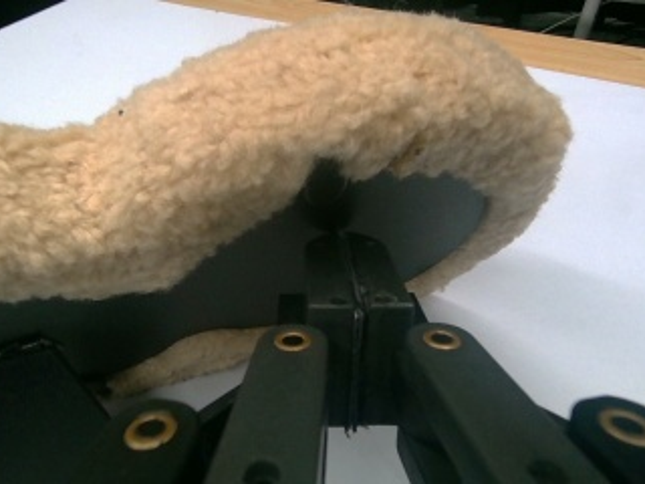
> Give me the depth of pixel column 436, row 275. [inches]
5.8 inches.
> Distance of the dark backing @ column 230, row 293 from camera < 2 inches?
No.
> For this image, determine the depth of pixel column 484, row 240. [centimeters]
12.4 centimeters.
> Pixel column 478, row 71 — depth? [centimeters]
7.6 centimeters.
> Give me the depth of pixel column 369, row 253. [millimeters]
97 millimeters.
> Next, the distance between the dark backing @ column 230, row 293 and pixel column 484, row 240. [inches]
2.9 inches.
